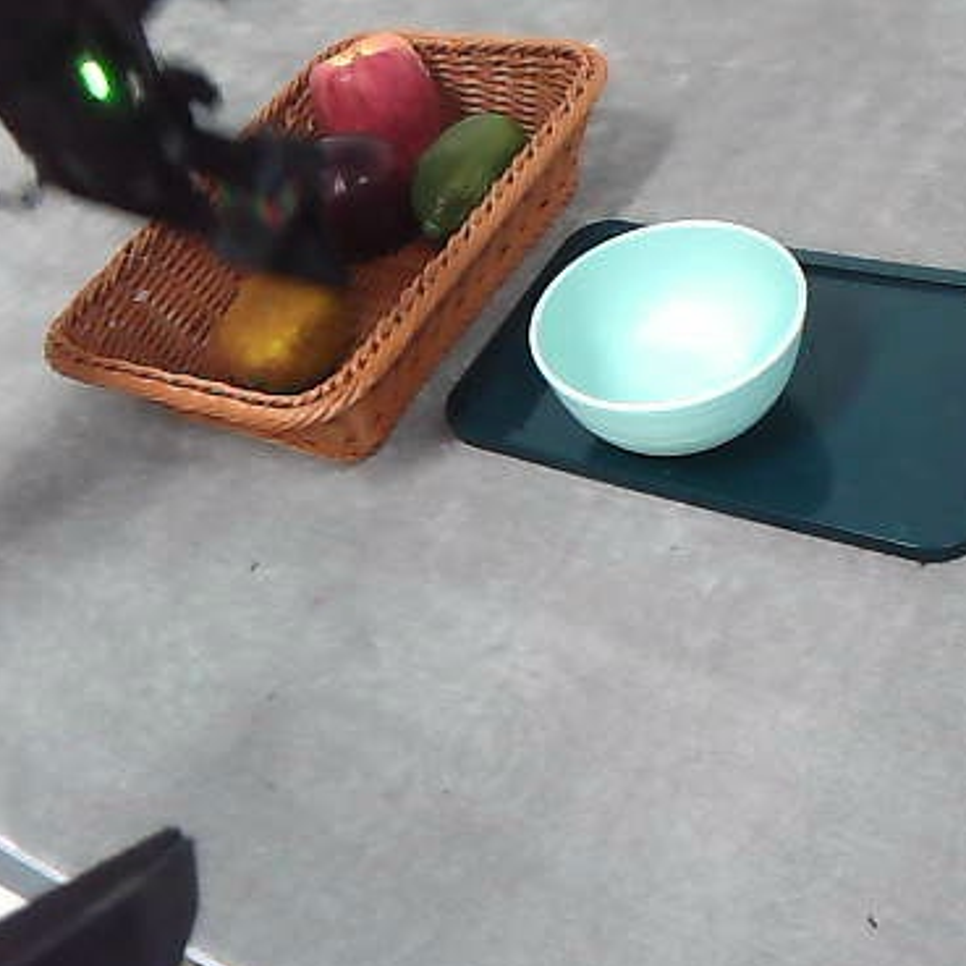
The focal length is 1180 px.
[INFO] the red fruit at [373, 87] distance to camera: 64.8 cm
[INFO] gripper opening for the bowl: 11.6 cm
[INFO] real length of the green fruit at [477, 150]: 7.1 cm
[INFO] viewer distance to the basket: 61.7 cm
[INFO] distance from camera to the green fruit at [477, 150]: 61.2 cm
